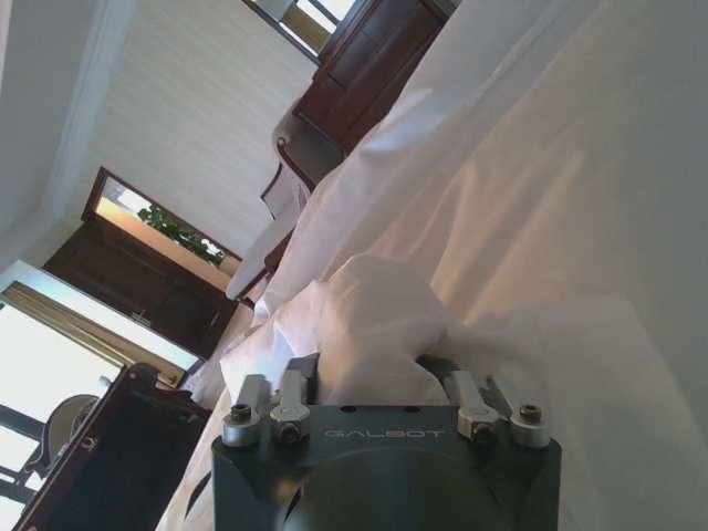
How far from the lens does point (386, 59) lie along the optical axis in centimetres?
272.9

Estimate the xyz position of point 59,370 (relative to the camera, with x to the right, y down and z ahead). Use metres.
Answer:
(-2.993, 1.054, 4.433)

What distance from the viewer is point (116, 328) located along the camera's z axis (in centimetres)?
479.1

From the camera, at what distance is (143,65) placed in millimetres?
3524

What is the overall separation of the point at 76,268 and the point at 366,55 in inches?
146.37

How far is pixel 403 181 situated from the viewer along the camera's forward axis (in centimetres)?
43.0

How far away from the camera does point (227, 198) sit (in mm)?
4285

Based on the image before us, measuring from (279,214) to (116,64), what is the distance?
5.950 ft

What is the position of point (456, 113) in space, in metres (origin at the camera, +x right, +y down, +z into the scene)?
(0.106, -0.153, 0.426)

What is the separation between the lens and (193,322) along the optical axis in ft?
16.53

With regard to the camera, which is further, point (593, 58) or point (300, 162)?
point (300, 162)

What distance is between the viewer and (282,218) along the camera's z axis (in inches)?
154.94

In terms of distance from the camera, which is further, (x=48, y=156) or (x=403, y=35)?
(x=48, y=156)

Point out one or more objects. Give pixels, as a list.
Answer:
- bunched white cover (376,315)

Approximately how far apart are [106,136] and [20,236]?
1511mm

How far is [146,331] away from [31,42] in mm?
2905

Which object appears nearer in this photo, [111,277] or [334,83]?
[334,83]

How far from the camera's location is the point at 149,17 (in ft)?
10.68
